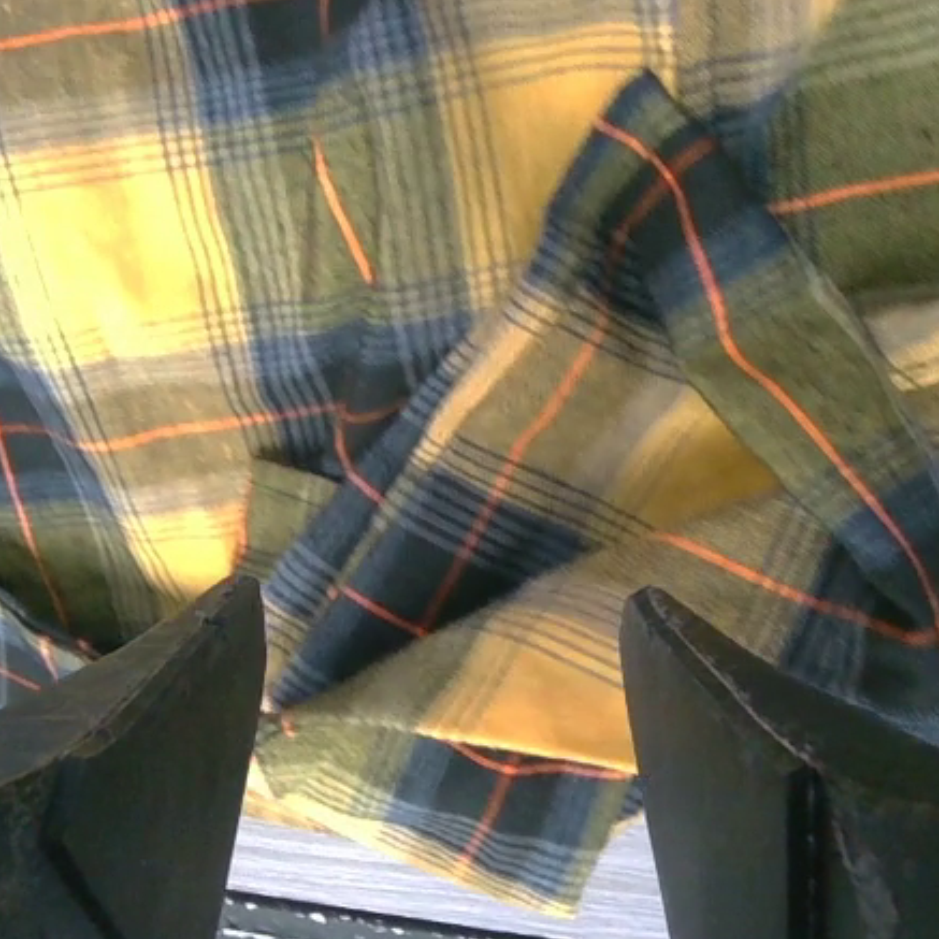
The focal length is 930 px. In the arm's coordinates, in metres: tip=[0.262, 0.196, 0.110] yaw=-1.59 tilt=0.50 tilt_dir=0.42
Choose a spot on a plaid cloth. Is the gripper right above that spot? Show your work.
Plaid cloth: pixel (473, 297)
Going straight down, the gripper lands at: (518, 440)
Gap right in the image ~ -0.011 m
Gap up in the image ~ 0.033 m
Image right, in the arm's axes = (cos(yaw), sin(yaw)) = (cos(-1.59), sin(-1.59)) = (-0.019, -1.000)
Image up, in the arm's axes = (-sin(yaw), cos(yaw)) = (1.000, -0.019)
Move = gap right * image right + gap up * image up = -0.011 * (-0.019, -1.000) + 0.033 * (1.000, -0.019) = (0.033, 0.010) m
Target = tip + move = (0.262, 0.196) + (0.033, 0.010) = (0.295, 0.206) m
Length of the move = sqrt(0.033**2 + 0.010**2) = 0.034 m
Lined up (within 0.02 m)? 0.034 >= 0.02, so no
